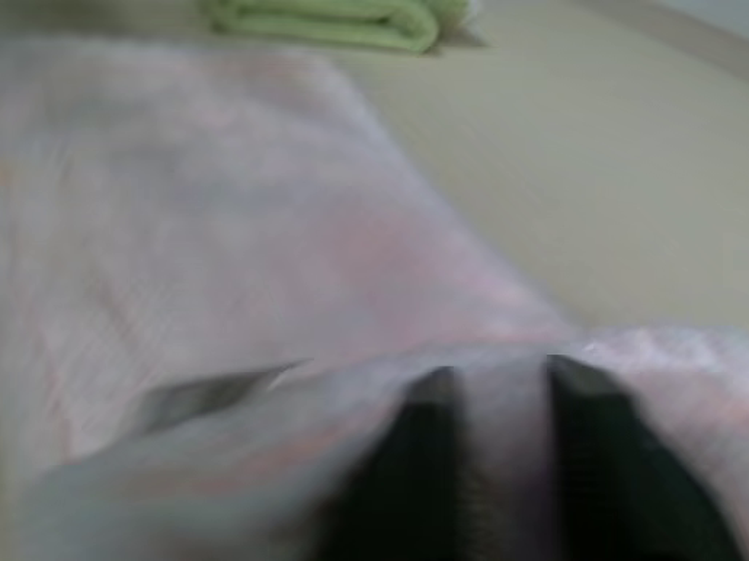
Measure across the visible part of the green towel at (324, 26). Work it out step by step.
True span ≈ 13.8 cm
Edge pixels: (213, 26), (454, 26)
Apparent span = 454 - 213 = 241 px
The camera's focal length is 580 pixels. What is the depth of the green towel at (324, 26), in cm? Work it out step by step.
Depth = focal length * true span / apparent span = 580 * 13.8 / 241 = 33.2 cm
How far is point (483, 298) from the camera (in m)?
0.142
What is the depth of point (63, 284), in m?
0.125
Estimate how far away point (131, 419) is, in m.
0.095
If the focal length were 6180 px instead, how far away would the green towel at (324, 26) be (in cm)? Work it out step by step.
Depth = focal length * true span / apparent span = 6180 * 13.8 / 241 = 353.9 cm
